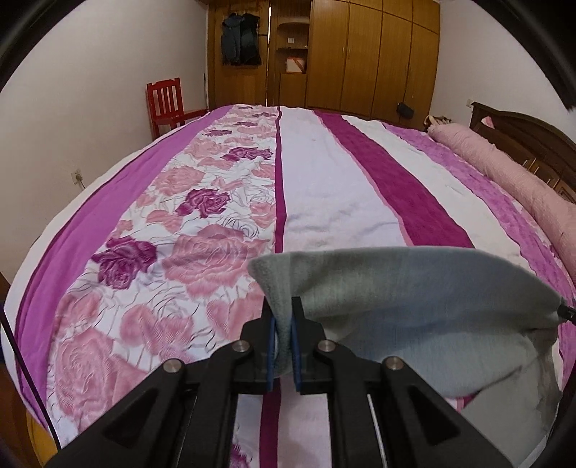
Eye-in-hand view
1. Where along the depth axis is the spot at (210, 350), counting from the camera, in m? Just the number.
0.182
2. I want to know how far the spot at (125, 207) is from the camera. (in m) Just the number.
0.328
3. whether the spot at (343, 144) is farther from the viewer than the spot at (187, 275)
yes
4. Relative to the camera, is the spot at (433, 284) farther off than the spot at (396, 184)?
no
5. The spot at (207, 255) — depth, in m? Just the number.
0.265
6. How far do you reckon the spot at (396, 184) is from the spot at (187, 275), in m? Just the number.
0.470
